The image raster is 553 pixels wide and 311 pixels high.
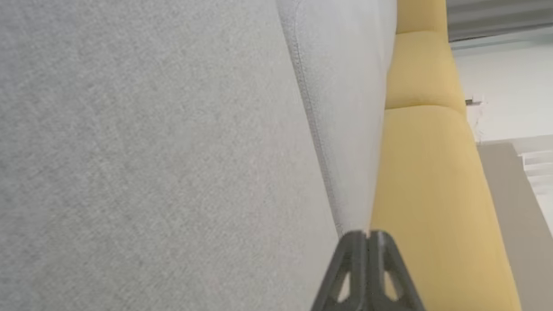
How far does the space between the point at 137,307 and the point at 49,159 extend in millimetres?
74

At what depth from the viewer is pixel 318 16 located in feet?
2.389

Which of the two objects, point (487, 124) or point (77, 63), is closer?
point (77, 63)

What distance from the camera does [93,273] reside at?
0.187 meters

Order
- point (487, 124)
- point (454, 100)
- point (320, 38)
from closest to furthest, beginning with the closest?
1. point (320, 38)
2. point (454, 100)
3. point (487, 124)

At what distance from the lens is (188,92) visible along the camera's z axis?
260mm

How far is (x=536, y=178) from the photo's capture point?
6.372ft

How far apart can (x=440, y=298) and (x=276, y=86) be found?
629 mm

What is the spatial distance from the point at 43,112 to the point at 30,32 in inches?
1.10

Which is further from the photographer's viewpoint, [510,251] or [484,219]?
[510,251]

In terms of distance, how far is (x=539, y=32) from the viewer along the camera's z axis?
10.785 ft

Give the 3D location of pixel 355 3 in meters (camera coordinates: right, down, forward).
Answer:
(0.182, -0.347, 1.031)

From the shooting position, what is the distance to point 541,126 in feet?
6.384

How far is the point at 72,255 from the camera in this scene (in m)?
0.180

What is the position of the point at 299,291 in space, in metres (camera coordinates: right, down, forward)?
(0.019, 0.115, 0.368)

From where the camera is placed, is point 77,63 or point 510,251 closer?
point 77,63

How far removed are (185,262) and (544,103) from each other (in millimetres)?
2426

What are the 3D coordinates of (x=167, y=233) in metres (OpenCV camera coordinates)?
(-0.052, 0.039, 0.227)

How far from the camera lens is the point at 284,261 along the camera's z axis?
1.143 feet

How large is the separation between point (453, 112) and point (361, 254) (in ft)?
5.513

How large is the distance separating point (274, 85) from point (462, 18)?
3.626 meters

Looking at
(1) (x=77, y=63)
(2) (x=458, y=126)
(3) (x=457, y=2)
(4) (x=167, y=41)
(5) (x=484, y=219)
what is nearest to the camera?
(1) (x=77, y=63)

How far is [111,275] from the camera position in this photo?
0.194 meters
